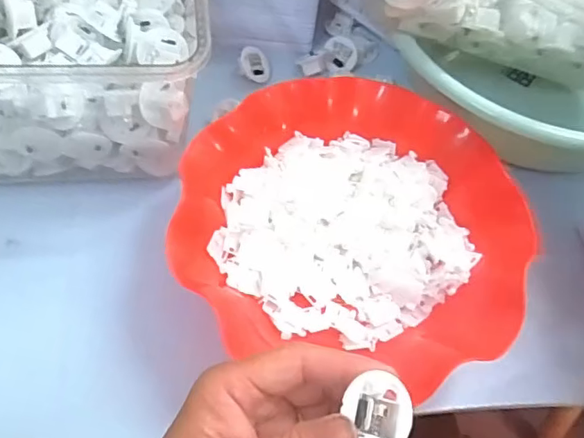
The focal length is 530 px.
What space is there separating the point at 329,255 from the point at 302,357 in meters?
0.149

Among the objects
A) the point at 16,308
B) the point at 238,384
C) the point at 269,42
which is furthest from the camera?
the point at 269,42

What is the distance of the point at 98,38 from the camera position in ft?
1.146

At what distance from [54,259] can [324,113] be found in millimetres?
224

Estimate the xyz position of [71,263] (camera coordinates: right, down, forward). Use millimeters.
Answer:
(-157, 32, 380)

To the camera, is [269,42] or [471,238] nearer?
[471,238]

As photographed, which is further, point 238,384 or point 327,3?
point 327,3

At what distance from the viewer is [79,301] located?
1.202ft

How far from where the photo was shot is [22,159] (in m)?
0.368

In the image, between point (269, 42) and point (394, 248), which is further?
point (269, 42)

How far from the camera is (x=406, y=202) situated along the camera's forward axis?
0.383m

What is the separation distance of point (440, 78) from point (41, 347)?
322 millimetres

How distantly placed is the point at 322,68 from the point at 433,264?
0.207 meters

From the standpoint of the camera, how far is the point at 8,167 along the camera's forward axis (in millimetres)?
369

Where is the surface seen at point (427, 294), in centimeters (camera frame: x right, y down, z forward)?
(9.3, 5.1, 36.6)

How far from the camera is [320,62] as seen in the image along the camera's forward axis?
1.544 feet

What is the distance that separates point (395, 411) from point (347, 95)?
0.790 ft

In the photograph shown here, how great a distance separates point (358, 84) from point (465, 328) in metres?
0.186

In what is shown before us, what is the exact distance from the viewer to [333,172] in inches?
15.34

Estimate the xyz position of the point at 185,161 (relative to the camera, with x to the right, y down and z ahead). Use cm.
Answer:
(-7.0, -3.8, 35.0)

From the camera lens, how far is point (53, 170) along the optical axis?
0.386 meters

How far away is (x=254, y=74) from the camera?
0.464 metres

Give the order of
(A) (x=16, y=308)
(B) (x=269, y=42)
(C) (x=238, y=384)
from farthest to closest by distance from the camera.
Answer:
(B) (x=269, y=42)
(A) (x=16, y=308)
(C) (x=238, y=384)
